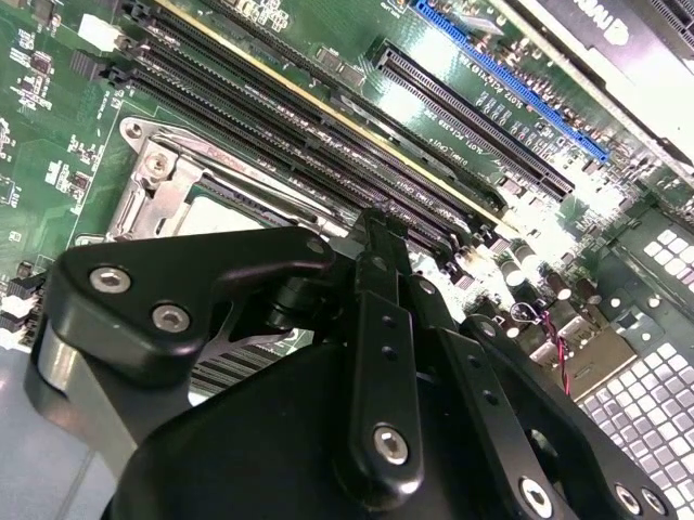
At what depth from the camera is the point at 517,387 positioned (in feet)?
0.340

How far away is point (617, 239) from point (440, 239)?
8.0 centimetres

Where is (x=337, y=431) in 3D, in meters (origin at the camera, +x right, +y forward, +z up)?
(-0.001, 0.069, -0.028)

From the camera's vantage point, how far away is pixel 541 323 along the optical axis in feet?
0.672

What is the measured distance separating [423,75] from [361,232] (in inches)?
2.17

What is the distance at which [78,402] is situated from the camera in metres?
0.071

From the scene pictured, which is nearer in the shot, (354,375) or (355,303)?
(354,375)

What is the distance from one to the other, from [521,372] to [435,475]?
4.5cm

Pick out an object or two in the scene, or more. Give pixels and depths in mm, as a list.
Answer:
- cover (164,200): 158 mm

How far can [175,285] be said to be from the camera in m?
0.079

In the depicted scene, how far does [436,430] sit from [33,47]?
0.532 ft

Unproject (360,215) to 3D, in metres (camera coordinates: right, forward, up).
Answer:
(0.005, 0.155, 0.015)

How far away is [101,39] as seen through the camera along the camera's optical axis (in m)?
0.119

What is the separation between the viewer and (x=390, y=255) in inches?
5.29

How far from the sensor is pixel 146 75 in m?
0.136

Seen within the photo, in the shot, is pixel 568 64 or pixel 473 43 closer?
pixel 568 64

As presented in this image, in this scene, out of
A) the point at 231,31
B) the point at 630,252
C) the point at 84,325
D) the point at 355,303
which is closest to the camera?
the point at 84,325

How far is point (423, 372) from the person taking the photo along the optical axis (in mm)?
101
